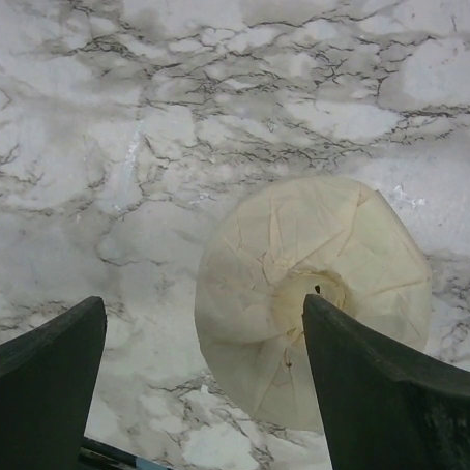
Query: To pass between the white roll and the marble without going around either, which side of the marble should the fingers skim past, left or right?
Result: right
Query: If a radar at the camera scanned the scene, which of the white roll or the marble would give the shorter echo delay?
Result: the white roll
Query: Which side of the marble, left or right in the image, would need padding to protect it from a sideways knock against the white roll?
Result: right
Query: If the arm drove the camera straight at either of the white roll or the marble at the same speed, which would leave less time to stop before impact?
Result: the white roll
